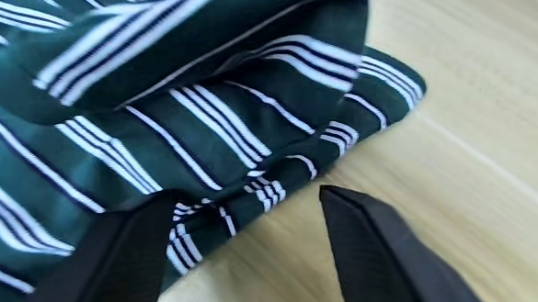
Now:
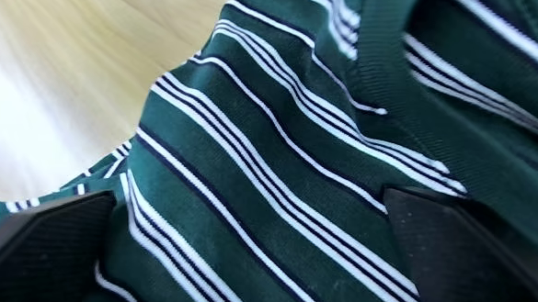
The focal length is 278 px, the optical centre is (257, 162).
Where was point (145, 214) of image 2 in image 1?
out of view
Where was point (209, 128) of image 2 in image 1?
out of view
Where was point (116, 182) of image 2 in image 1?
out of view
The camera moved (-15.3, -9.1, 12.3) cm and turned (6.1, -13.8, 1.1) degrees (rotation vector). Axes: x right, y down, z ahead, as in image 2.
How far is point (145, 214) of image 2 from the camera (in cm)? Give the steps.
Same point in image 1: out of view, so can't triangulate
Depth by eye ≈ 8.8 cm
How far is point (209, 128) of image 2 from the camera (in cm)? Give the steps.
Same point in image 1: out of view, so can't triangulate
Depth by eye ≈ 9.5 cm
